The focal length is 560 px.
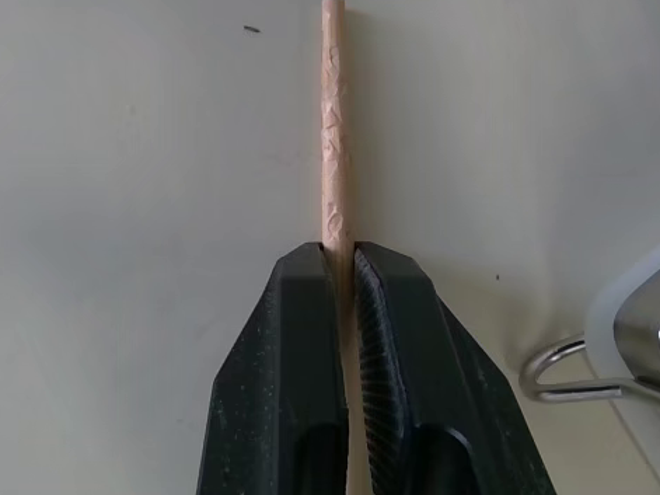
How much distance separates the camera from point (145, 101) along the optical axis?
0.336 feet

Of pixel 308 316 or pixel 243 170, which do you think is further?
pixel 243 170

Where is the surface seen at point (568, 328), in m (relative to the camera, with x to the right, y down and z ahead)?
(0.047, 0.016, 0.114)

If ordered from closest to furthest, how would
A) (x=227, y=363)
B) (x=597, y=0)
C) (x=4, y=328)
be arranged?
(x=227, y=363) < (x=4, y=328) < (x=597, y=0)

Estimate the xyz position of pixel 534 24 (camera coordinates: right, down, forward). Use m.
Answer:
(0.045, -0.049, 0.122)

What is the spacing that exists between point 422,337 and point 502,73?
0.07 meters

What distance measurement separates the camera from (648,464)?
119 mm

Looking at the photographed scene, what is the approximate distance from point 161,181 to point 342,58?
0.141 ft

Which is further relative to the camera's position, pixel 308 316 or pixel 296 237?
pixel 296 237

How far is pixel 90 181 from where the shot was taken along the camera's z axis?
99mm

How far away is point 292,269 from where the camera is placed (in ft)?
0.28

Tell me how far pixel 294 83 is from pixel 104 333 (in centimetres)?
6.0

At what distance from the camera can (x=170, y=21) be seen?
0.343 feet

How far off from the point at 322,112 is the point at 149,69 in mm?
35

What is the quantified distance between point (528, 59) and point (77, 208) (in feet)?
0.32

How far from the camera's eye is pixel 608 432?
0.12 meters

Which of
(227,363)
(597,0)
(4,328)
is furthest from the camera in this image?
(597,0)

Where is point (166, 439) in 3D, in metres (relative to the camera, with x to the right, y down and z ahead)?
(-0.030, 0.035, 0.100)

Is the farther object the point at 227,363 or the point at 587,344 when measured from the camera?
the point at 587,344

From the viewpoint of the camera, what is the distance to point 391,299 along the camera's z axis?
0.249 ft

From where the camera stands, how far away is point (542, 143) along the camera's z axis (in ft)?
0.39

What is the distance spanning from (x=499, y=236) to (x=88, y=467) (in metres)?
0.09

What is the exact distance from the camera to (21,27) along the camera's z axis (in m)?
0.10
